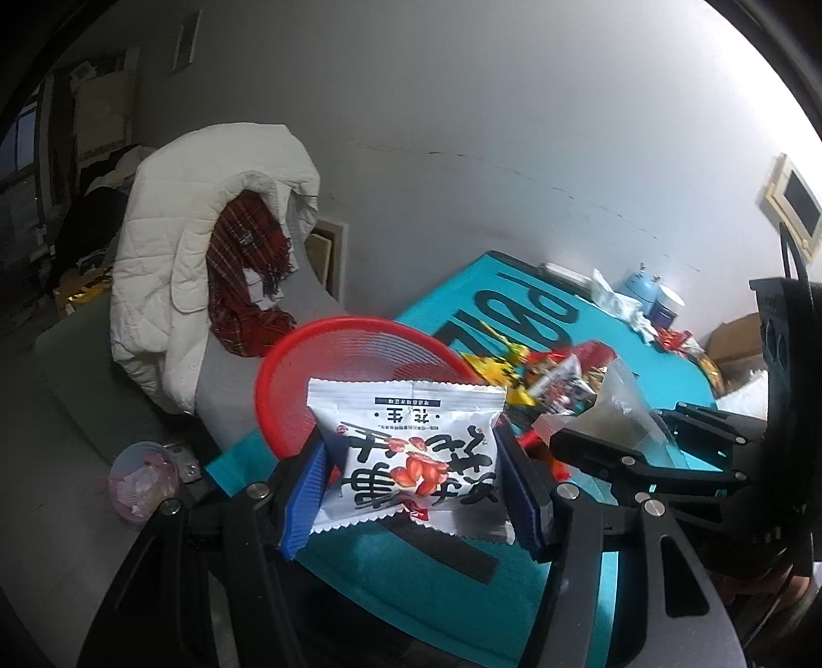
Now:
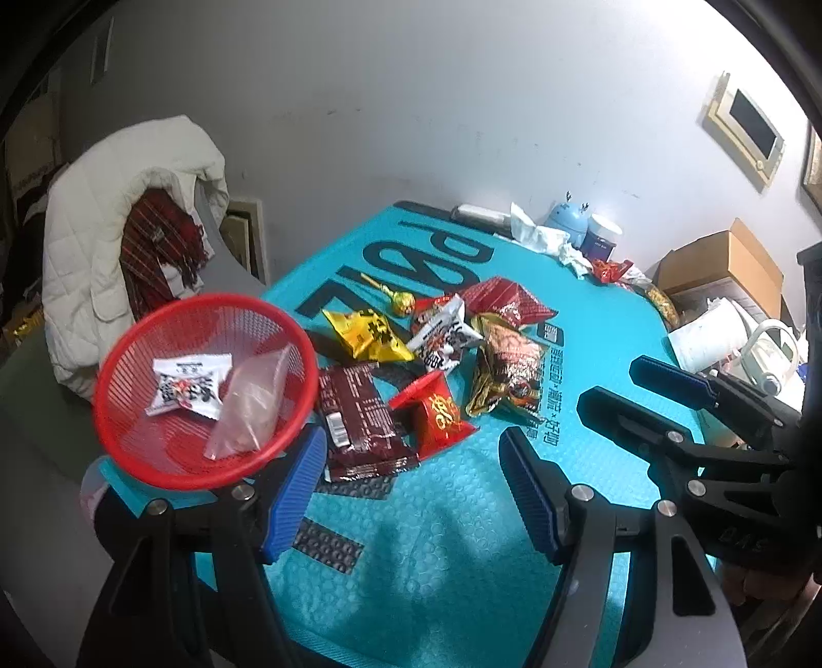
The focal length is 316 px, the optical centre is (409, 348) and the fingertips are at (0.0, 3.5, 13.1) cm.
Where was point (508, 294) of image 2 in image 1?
[604, 356]
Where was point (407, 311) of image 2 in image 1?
[522, 361]
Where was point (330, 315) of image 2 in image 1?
[466, 356]
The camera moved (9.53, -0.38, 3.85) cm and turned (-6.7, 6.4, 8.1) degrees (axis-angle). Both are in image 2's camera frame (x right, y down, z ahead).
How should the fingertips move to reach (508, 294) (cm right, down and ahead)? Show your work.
In image 1: (604, 356)
Lens distortion: too large to triangulate
Depth ≈ 32.5 cm
Right of the camera ≈ 10.6 cm
Down from the camera ≈ -5.8 cm
From the fingertips = (right, down, depth) - fingertips = (10.6, -5.8, 32.5) - (0.0, 3.5, 13.1) = (10.6, -9.3, 19.4) cm
Between the fingers? no
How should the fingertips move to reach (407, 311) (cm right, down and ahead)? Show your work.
In image 1: (522, 361)
Lens distortion: too large to triangulate
Depth ≈ 33.6 cm
Right of the camera = (x - centre x) × depth / focal length = (407 - 409) × 33.6 / 316 = -0.2 cm
Down from the camera = (y - centre y) × depth / focal length = (311 - 348) × 33.6 / 316 = -3.9 cm
From the fingertips = (right, down, depth) - fingertips = (-0.2, -3.9, 33.6) - (0.0, 3.5, 13.1) = (-0.2, -7.4, 20.5) cm
Between the fingers? no
